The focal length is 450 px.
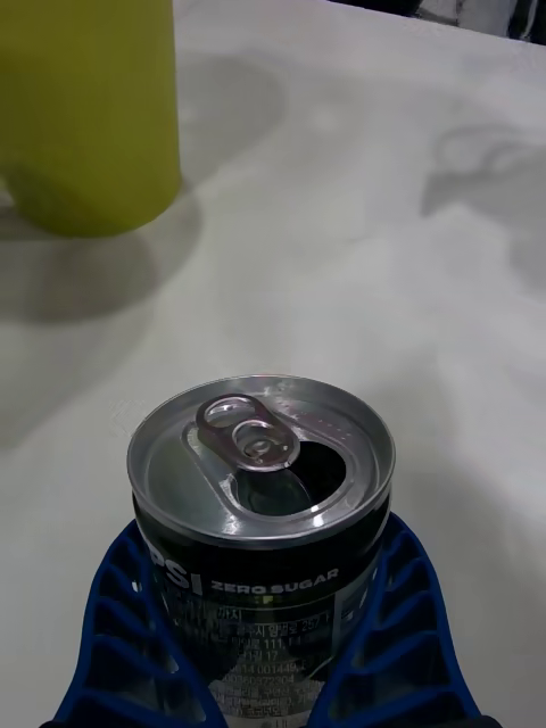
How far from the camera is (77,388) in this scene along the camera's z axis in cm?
32.4

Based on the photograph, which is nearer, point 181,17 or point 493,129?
point 493,129

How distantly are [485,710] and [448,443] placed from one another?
15.1cm

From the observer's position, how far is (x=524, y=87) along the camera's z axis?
0.568 metres

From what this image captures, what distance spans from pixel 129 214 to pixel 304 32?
0.438 meters

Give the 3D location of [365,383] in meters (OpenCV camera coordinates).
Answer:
(0.071, 0.013, 0.335)

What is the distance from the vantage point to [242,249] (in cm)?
40.1

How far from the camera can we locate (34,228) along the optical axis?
40.4 cm

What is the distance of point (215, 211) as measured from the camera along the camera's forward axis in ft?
1.394

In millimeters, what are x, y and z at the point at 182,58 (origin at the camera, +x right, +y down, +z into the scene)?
(-114, -395, 569)

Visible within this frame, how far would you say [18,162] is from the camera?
1.107 ft

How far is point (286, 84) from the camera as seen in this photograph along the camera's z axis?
0.548 metres

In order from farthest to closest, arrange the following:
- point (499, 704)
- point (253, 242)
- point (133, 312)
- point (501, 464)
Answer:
point (253, 242) > point (133, 312) > point (501, 464) > point (499, 704)

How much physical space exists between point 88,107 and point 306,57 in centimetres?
40.5

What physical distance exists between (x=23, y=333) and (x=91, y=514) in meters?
0.158

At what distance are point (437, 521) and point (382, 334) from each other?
0.146m

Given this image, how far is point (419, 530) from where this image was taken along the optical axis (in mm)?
281

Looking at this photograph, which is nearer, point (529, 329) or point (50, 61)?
point (50, 61)

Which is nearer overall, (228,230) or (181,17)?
(228,230)

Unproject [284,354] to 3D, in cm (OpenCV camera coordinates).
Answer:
(1.0, -0.9, 34.6)

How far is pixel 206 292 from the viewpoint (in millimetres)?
374

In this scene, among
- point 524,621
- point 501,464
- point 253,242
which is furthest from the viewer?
point 253,242

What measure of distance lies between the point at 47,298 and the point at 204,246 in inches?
5.47
